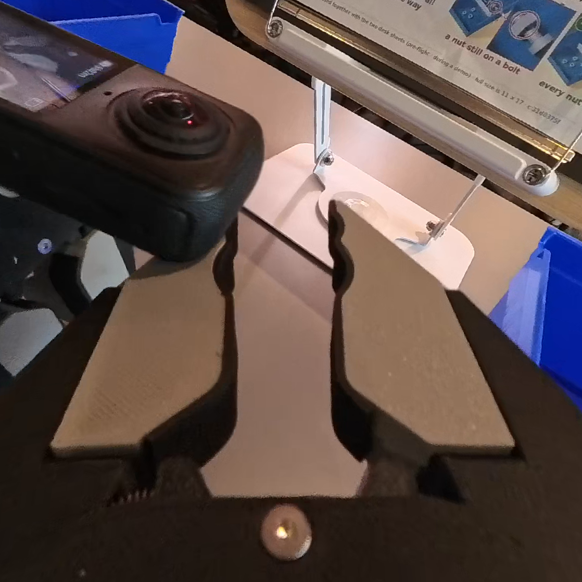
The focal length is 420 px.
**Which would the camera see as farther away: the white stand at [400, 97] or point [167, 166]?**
The white stand at [400, 97]

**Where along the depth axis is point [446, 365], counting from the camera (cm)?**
7.8 cm

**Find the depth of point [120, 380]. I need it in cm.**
7.4 cm

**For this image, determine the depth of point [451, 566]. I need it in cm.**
5.1 cm

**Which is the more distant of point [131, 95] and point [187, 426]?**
Point [131, 95]

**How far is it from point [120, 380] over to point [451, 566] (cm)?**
5.5 cm

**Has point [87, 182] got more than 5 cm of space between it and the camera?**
Yes

